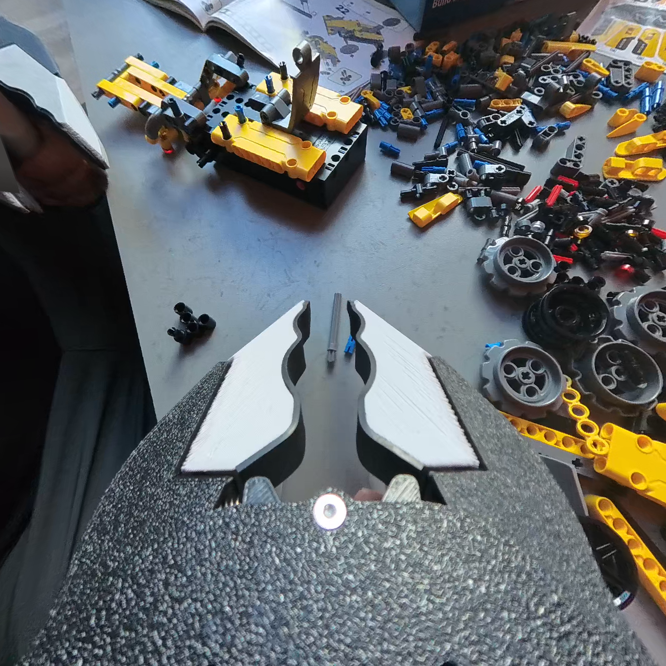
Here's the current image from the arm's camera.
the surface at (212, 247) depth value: 0.191 m
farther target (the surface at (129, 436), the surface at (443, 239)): the surface at (129, 436)
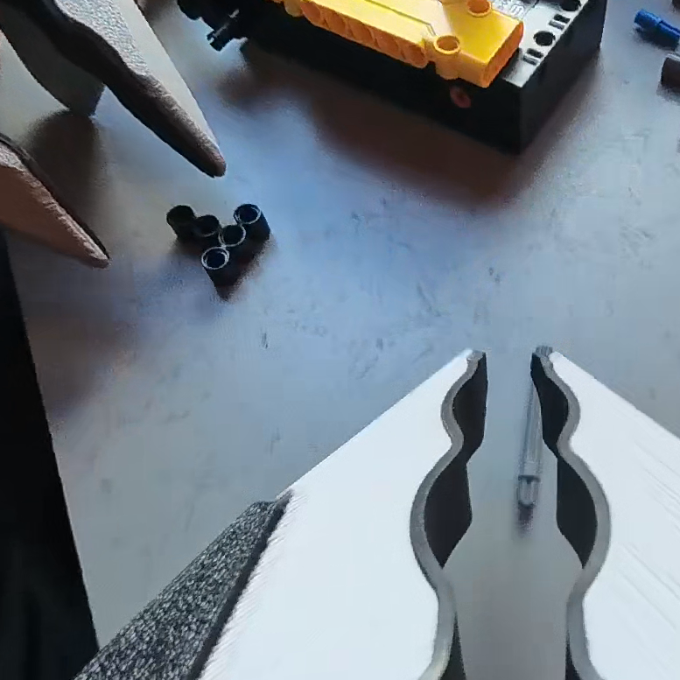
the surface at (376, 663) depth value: 0.070 m
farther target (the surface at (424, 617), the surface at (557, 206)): the surface at (557, 206)
